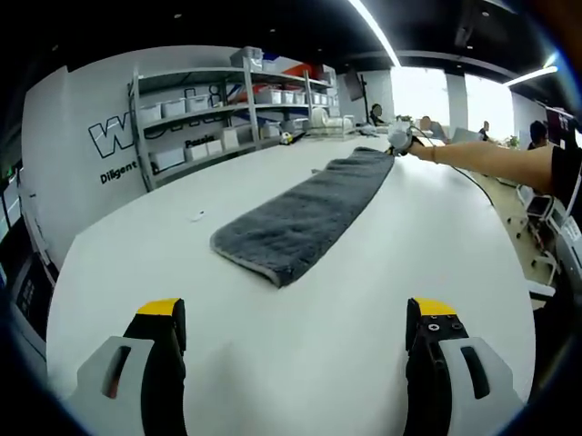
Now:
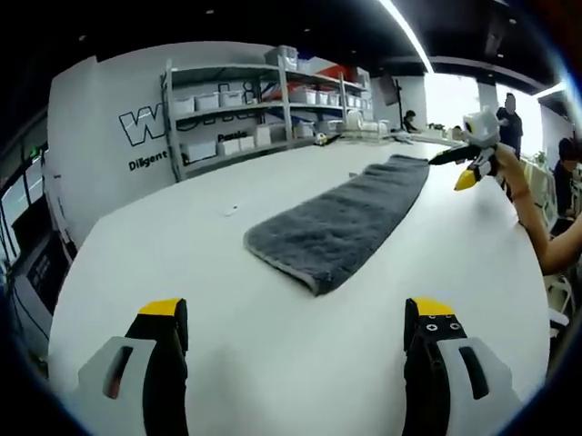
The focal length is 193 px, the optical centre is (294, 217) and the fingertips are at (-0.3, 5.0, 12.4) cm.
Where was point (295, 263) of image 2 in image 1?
[257, 260]
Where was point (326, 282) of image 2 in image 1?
[286, 274]
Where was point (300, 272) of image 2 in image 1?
[261, 266]
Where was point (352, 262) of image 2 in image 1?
[311, 254]
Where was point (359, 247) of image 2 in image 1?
[317, 240]
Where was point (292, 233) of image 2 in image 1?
[254, 232]
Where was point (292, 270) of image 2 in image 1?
[254, 265]
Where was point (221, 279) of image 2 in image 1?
[192, 280]
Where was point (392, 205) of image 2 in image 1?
[352, 198]
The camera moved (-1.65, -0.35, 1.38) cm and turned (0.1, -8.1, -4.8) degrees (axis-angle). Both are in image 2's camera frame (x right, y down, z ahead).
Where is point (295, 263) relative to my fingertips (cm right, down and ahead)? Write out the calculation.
Match in image 1: (257, 260)
Lens distortion: small
Without the rotation = (257, 260) rotated by (-0.1, 8.1, 4.8) degrees = (281, 258)
Parallax in x = 281 - 295 = -14 px
Pixels from centre = 281 - 294 = -13 px
Depth = (focal length × move right - pixels from centre × move ahead) / parallax = (193 × (-1.65) - (-13) × 1.38) / (-14) = (-318.45 - (-17.94)) / (-14) = -300.51 / (-14) = 21.5 cm
Right of the camera = (x - centre x) × depth / focal length = (295 - 294) × 21.5 / 193 = 0.1 cm
Down from the camera = (y - centre y) × depth / focal length = (263 - 217) × 21.5 / 193 = 5.1 cm
From the fingertips = (right, down, depth) - fingertips = (0.1, 5.1, 21.5) - (-0.3, 5.0, 12.4) = (0.4, 0.1, 9.1) cm
Would closing now pinch that exact spot? no
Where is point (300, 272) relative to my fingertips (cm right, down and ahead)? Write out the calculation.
Match in image 1: (261, 266)
Lens distortion: too large to triangulate
Depth by eye ≈ 19.3 cm
Right of the camera = (x - centre x) × depth / focal length = (300 - 294) × 19.3 / 193 = 0.6 cm
Down from the camera = (y - centre y) × depth / focal length = (272 - 217) × 19.3 / 193 = 5.5 cm
From the fingertips = (right, down, depth) - fingertips = (0.6, 5.5, 19.3) - (-0.3, 5.0, 12.4) = (0.9, 0.5, 6.9) cm
Would closing now pinch that exact spot? no
